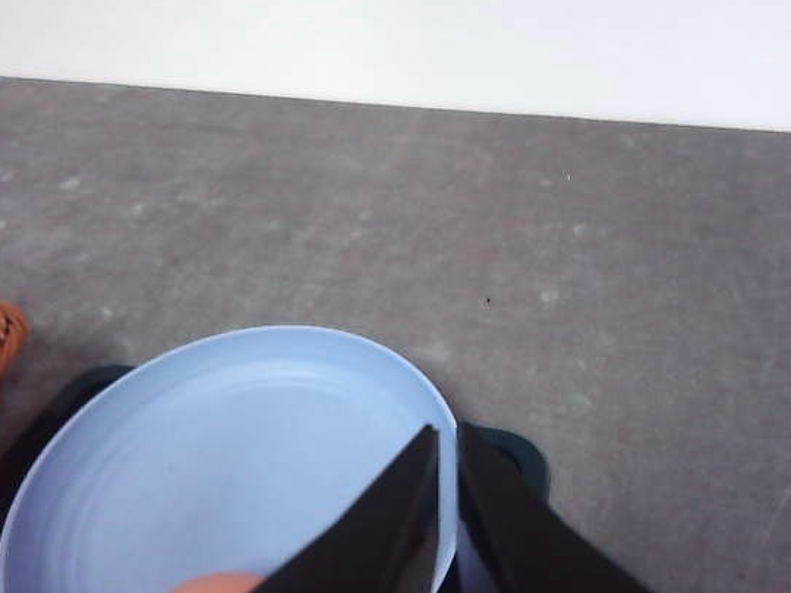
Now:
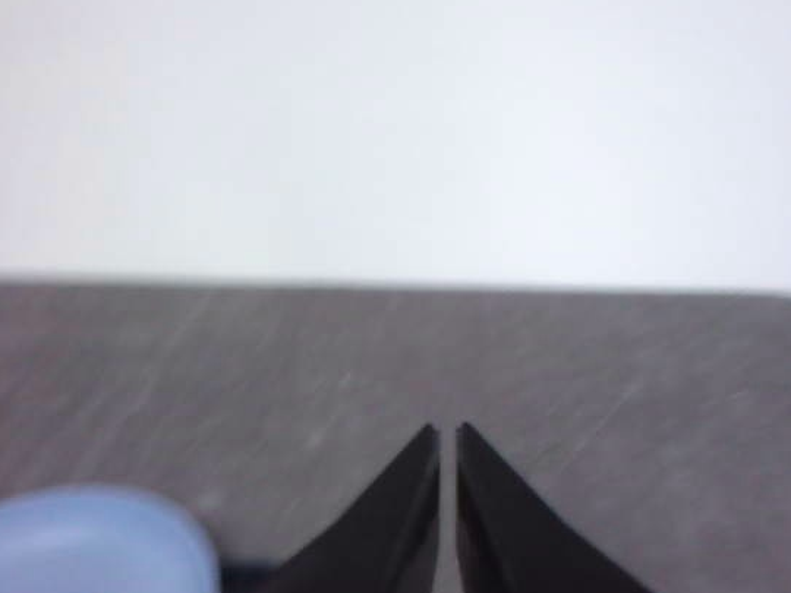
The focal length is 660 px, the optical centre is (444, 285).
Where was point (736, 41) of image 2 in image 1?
out of view
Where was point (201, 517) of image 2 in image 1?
[429, 370]
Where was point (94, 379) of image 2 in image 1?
[306, 205]
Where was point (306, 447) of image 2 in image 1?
[541, 303]
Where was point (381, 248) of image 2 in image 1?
[619, 71]
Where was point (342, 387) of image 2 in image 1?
[575, 237]
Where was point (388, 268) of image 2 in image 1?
[624, 98]
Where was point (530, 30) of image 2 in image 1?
out of view
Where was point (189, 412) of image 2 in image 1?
[407, 249]
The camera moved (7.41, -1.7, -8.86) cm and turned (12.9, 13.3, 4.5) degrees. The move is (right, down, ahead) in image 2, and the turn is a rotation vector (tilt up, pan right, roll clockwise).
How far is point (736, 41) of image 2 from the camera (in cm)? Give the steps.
Match in image 1: out of view, so can't triangulate
Depth ≈ 67.5 cm
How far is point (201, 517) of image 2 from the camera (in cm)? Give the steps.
Match in image 1: (429, 370)
Lens distortion: small
Without the rotation = (429, 370) rotated by (-12.9, -13.3, -4.5) degrees = (280, 542)
Disparity in x = 280 - 201 = 79 px
Pixels from centre = 280 - 444 = -164 px
Depth = (focal length · move right - pixels from centre · move ahead) / disparity = (660 · 7.41 - (-164) · (-8.86)) / 79 = (4890.6 - 1453.04) / 79 = 3437.56 / 79 = 43.5 cm
